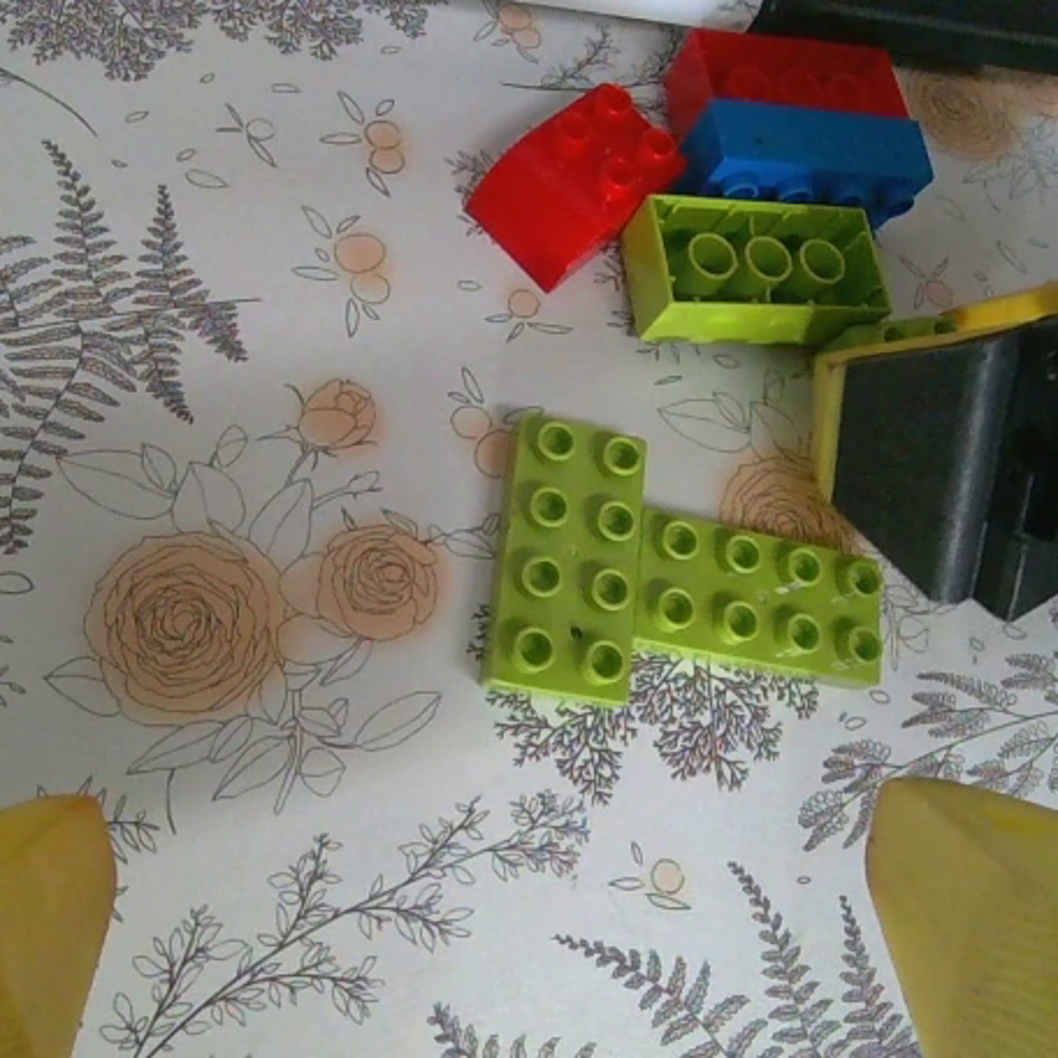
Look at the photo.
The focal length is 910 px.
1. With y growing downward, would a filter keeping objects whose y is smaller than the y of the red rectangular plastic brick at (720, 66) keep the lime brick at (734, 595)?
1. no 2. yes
1. no
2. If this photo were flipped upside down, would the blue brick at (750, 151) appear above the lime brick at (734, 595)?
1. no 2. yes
1. no
